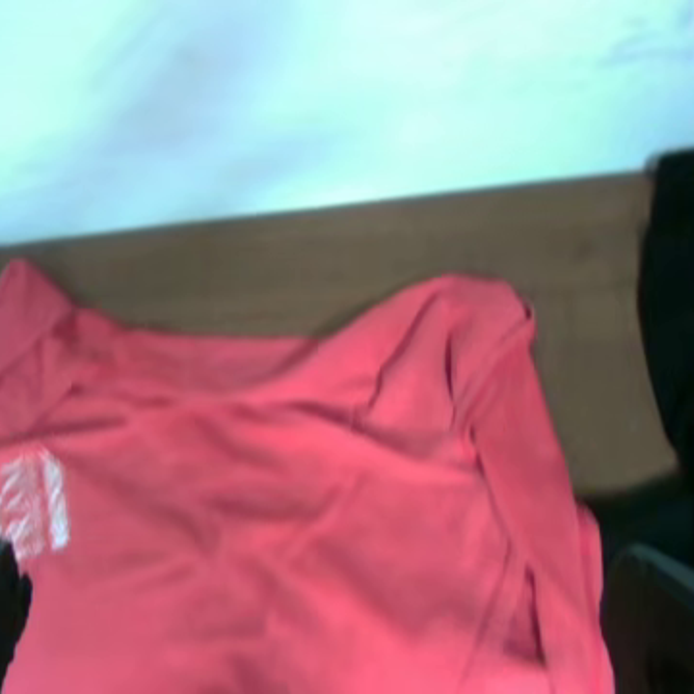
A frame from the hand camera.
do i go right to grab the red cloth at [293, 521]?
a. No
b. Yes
a.
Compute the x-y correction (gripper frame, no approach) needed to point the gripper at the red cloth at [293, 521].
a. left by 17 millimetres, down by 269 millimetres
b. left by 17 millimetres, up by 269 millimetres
a.
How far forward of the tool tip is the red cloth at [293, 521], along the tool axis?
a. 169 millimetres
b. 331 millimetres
b.
